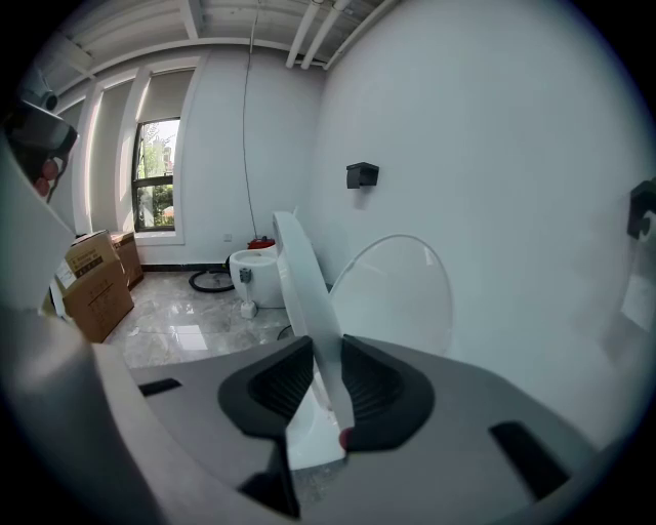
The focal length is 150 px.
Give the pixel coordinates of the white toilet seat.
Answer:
(302,288)

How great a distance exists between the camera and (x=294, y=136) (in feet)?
4.771

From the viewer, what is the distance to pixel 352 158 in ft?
3.014

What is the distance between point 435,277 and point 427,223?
1.293ft

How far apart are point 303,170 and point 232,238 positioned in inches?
44.46

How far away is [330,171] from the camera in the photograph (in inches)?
47.40

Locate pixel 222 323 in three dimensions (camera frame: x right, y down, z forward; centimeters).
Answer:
(-75.6, 46.9, 94.8)

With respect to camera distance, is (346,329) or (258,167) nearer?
(346,329)

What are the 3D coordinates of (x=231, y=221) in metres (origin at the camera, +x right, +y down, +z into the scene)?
(-1.068, -0.409, 1.534)

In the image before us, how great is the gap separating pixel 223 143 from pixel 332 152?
1174 mm

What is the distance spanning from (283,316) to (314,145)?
1.817 metres

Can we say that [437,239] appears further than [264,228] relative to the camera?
No

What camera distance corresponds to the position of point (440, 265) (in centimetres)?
21.4

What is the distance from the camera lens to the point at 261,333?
950 mm

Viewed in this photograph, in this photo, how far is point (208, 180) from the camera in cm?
129.5

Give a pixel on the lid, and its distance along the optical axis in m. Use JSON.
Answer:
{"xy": [400, 292], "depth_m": 0.269}

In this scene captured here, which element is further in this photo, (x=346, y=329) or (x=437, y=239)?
(x=437, y=239)

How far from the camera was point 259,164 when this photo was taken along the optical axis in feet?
4.729

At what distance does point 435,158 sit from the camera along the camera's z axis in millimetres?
442
